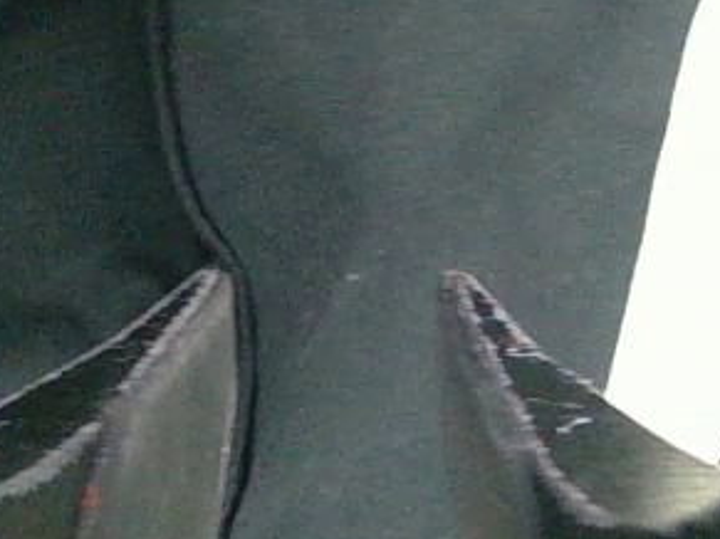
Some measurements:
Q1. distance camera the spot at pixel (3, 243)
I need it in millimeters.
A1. 145

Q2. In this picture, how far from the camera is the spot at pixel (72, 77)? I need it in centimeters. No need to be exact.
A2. 14

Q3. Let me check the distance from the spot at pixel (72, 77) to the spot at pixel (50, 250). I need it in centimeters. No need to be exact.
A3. 3

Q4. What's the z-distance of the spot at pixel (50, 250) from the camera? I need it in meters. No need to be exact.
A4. 0.15

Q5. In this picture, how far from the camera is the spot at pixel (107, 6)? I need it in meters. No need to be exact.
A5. 0.14

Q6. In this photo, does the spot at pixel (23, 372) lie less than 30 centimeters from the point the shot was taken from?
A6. Yes.

